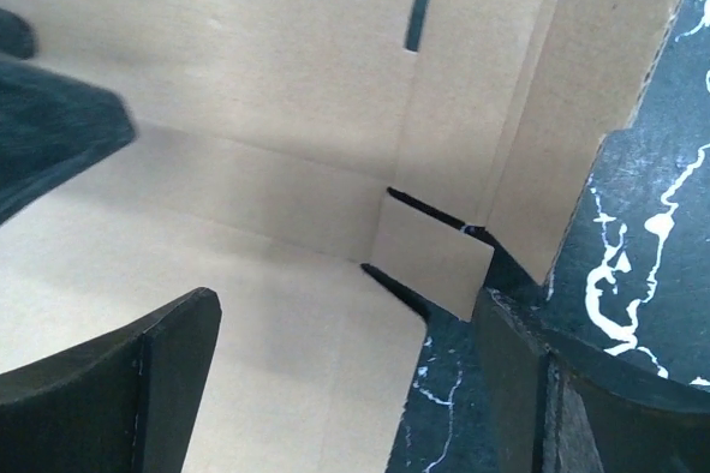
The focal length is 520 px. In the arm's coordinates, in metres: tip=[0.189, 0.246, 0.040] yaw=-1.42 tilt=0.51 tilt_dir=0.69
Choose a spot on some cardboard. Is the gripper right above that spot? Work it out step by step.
Cardboard: pixel (243, 39)
Going straight down, the gripper lands at: (368, 257)
Gap right in the image: about -0.037 m
Gap up in the image: about 0.068 m
Image right, in the arm's axes = (cos(yaw), sin(yaw)) = (cos(-1.42), sin(-1.42)) = (0.150, -0.989)
Image up, in the arm's axes = (-sin(yaw), cos(yaw)) = (0.989, 0.150)
Move = gap right * image right + gap up * image up = -0.037 * (0.150, -0.989) + 0.068 * (0.989, 0.150) = (0.062, 0.047) m
Goal = tip + move = (0.189, 0.246) + (0.062, 0.047) = (0.251, 0.293) m
Length of the move = sqrt(0.062^2 + 0.047^2) = 0.078 m
Lined up (within 0.02 m)? 0.078 >= 0.02, so no
